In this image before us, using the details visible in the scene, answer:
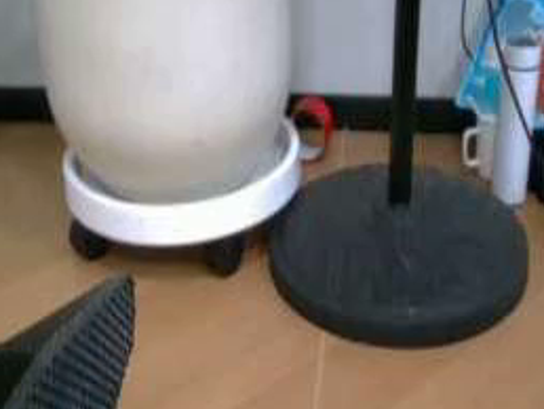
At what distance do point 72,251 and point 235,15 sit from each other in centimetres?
43.5

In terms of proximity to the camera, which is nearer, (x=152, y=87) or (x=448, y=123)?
(x=152, y=87)

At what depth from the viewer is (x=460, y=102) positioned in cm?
133.2

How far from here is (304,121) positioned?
1.484 meters

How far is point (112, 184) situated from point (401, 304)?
0.459 metres

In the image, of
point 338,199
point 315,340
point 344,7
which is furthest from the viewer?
point 344,7

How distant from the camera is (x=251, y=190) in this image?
42.71 inches

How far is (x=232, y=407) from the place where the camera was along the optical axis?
87.5 cm

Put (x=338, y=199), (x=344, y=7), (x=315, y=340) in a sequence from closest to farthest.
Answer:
(x=315, y=340) < (x=338, y=199) < (x=344, y=7)

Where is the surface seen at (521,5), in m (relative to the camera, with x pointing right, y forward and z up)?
(0.483, 1.291, 0.288)

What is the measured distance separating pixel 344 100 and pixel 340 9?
0.479 feet

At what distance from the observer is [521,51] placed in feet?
3.802

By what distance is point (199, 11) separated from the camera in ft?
3.157

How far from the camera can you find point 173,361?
953mm

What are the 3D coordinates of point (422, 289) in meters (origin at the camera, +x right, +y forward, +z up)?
(0.219, 0.963, -0.092)

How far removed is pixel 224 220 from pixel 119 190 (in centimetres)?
16.5

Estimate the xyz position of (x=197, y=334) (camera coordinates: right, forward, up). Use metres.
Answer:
(-0.105, 1.000, -0.142)

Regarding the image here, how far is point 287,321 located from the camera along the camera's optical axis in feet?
3.313

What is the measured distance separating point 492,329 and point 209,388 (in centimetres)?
40.9

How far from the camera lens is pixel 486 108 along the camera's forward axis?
1.278 meters

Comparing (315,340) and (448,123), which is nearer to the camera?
(315,340)

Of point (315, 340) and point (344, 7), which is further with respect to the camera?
point (344, 7)

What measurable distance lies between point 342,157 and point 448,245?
422 millimetres
